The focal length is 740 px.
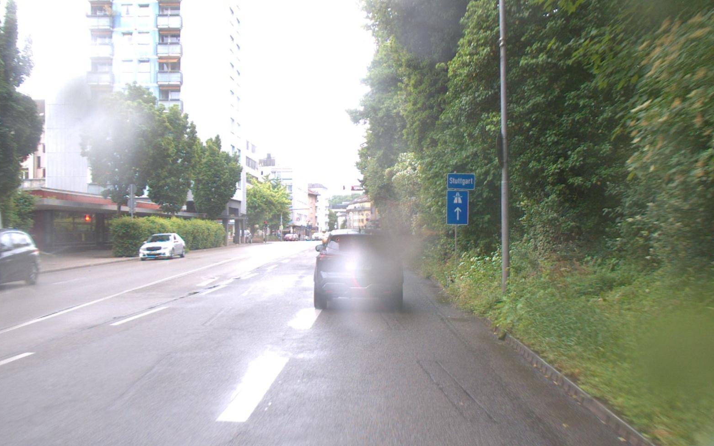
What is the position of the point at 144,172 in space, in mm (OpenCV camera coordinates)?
(-13457, -3041, 46730)

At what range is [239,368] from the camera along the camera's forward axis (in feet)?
27.4

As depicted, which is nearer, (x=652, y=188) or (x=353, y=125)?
(x=652, y=188)

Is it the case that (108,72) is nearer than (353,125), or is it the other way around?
(353,125)

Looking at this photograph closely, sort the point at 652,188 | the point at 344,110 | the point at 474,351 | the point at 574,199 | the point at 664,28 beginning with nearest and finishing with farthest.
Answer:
1. the point at 664,28
2. the point at 474,351
3. the point at 652,188
4. the point at 574,199
5. the point at 344,110

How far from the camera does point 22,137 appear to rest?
26.8m

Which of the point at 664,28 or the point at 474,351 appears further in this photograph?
the point at 474,351

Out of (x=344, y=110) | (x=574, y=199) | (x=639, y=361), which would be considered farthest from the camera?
(x=344, y=110)

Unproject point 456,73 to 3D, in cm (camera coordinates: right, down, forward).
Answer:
(195, -280, 1464)

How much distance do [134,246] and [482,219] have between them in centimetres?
2853

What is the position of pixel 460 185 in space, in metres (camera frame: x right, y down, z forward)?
(2.81, -0.97, 20.18)

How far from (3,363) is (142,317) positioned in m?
4.48

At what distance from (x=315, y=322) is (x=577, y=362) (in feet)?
21.7

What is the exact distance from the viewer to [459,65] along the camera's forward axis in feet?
48.3

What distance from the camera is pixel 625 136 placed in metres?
12.6

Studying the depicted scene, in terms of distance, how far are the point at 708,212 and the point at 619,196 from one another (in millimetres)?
5221

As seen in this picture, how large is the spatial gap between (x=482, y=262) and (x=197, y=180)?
56.7 m

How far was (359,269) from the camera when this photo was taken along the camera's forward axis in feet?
46.1

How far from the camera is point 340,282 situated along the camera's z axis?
14014 millimetres

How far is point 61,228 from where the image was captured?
171ft

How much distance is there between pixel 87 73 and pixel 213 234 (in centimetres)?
2486

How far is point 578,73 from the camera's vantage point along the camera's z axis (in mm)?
13194

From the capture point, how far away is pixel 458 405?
6.70 m
